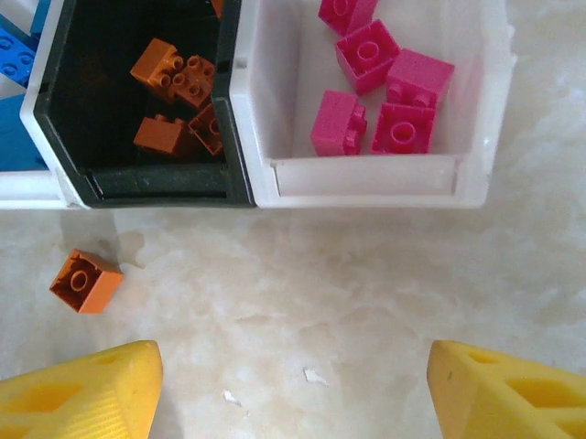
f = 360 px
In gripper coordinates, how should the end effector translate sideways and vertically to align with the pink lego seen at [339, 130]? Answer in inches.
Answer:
1.0 in to the right, 1.3 in up.
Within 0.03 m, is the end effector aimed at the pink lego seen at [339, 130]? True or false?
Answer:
False.
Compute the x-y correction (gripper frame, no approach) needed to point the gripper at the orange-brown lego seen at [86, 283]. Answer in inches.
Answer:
5.3 in to the left, 2.5 in down.
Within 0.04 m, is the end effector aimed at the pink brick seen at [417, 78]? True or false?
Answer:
False.
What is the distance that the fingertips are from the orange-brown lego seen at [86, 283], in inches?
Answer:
Around 7.6 in.
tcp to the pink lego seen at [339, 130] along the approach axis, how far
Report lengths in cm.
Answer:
Around 13.5 cm.
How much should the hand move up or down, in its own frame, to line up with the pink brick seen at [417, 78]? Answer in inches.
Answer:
2.3 in up.
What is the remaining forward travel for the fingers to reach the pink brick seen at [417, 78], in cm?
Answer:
Around 14.4 cm.
